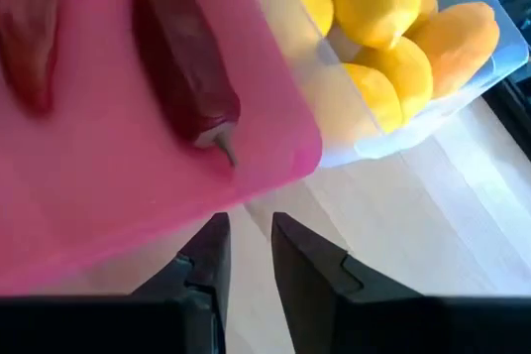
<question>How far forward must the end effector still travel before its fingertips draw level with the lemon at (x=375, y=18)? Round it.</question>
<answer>5 inches</answer>
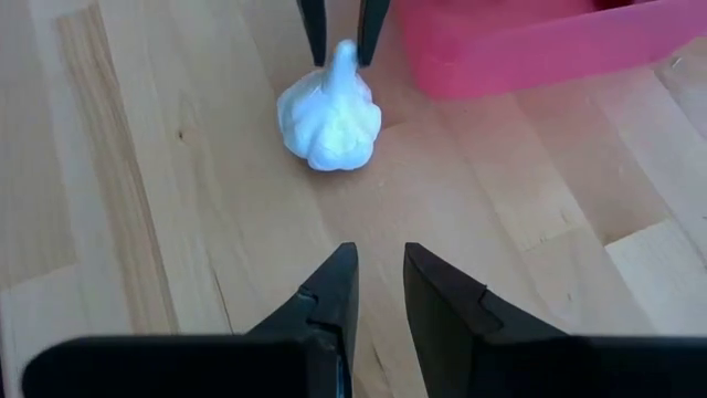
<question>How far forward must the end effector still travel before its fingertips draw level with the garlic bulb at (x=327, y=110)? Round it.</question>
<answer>3 inches</answer>
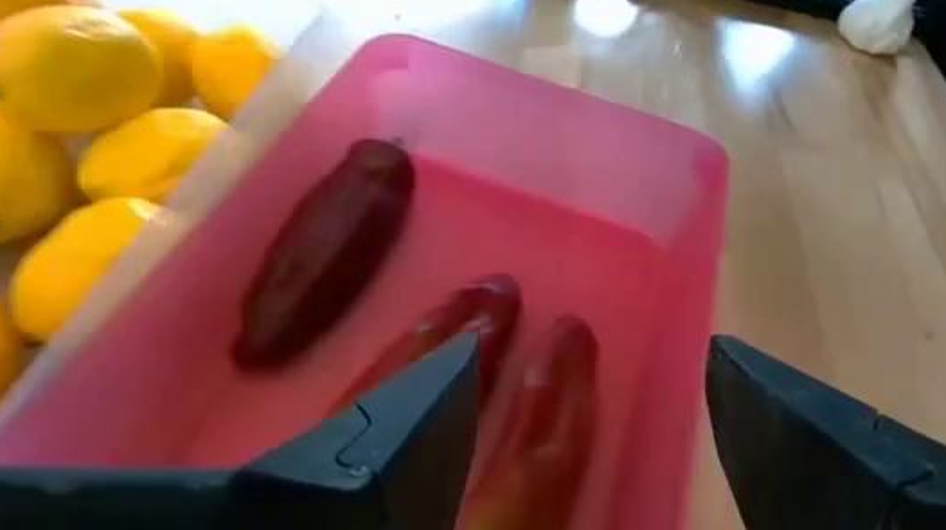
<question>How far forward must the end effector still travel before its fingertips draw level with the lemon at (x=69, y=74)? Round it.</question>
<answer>6 inches</answer>
